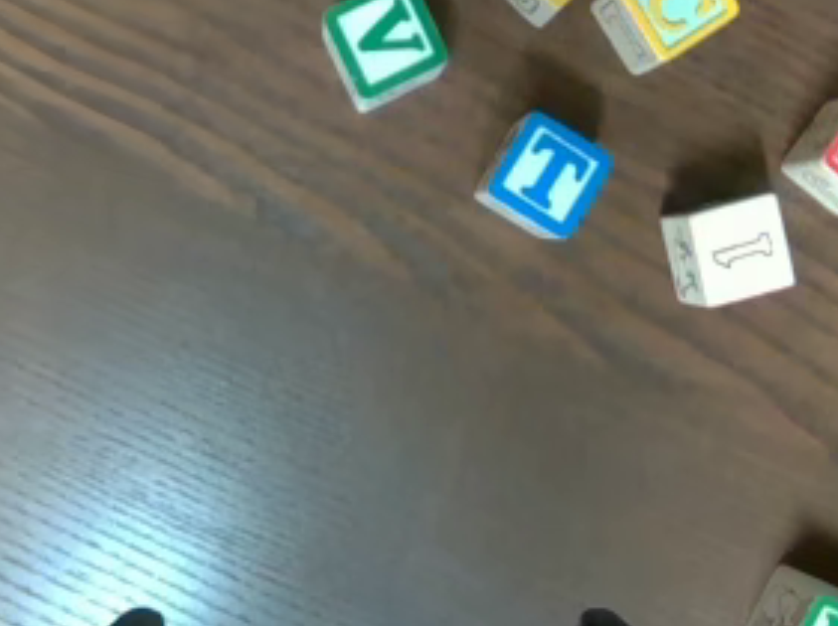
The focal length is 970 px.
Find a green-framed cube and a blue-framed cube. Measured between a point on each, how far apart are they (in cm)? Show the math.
Green-framed cube: at (389, 52), depth ≈ 29.5 cm
Blue-framed cube: at (547, 174), depth ≈ 30.0 cm
Gap across the image ≈ 6.1 cm
Depth gap = 30.0 − 29.5 = 0.5 cm
Total distance = √(gap across the image² + depth gap²) = √(6.1² + 0.5²) = 6.1 cm
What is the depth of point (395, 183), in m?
0.329
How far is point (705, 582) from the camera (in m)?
0.345
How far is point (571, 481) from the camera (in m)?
0.340
